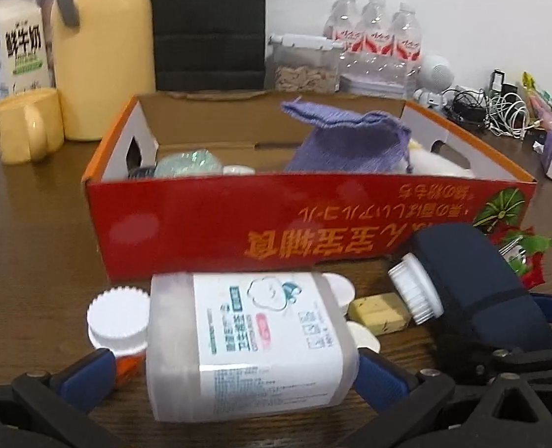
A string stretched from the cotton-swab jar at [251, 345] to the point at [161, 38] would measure 54 centimetres.
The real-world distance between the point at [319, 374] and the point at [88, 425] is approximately 9 centimetres.
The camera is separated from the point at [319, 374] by 13 centimetres.
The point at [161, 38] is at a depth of 51 centimetres.
